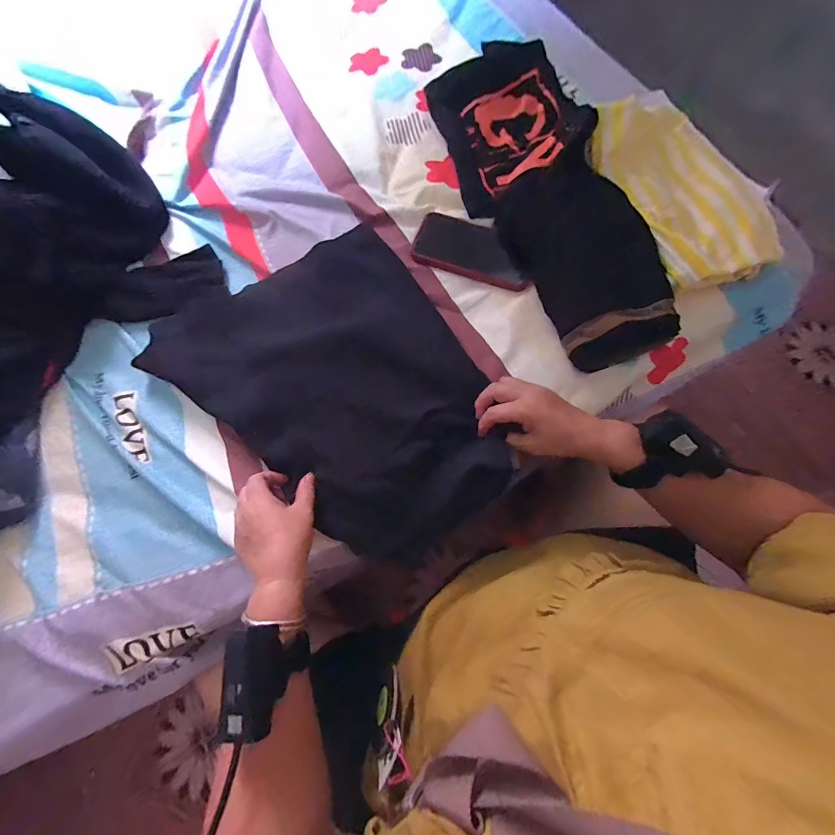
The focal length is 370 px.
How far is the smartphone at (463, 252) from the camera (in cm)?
49.1
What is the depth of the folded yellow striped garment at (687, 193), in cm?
44.3
